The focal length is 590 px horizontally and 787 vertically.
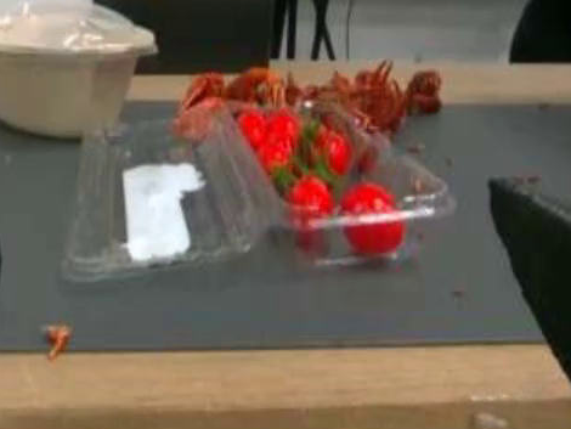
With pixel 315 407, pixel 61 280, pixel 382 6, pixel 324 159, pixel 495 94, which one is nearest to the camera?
pixel 315 407

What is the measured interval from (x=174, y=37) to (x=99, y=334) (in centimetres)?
51.9

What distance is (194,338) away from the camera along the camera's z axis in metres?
0.263

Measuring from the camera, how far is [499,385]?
0.259m

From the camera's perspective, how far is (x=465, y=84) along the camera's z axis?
79.1 cm

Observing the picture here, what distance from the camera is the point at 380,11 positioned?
3.028 meters

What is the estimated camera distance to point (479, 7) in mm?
3143

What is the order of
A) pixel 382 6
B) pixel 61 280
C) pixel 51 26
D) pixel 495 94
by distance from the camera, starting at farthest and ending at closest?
pixel 382 6 > pixel 495 94 > pixel 51 26 > pixel 61 280

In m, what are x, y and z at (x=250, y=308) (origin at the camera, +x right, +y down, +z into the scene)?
(-0.018, 0.033, 0.287)

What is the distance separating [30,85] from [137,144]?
0.311ft

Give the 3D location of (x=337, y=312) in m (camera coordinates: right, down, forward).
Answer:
(0.023, 0.035, 0.293)

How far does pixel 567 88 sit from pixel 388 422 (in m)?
0.660

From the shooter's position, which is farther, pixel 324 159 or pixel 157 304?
pixel 324 159

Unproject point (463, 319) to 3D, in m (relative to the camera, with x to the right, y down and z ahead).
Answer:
(0.082, 0.036, 0.299)

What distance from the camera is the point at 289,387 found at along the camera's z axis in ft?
0.797

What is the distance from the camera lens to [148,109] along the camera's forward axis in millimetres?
585

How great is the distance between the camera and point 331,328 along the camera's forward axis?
0.280m

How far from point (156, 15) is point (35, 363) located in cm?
53.6

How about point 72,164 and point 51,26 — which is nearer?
point 72,164

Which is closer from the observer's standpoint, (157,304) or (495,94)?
(157,304)

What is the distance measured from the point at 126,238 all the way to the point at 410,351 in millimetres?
154

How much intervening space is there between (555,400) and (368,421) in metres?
0.076

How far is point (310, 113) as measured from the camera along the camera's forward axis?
0.486m
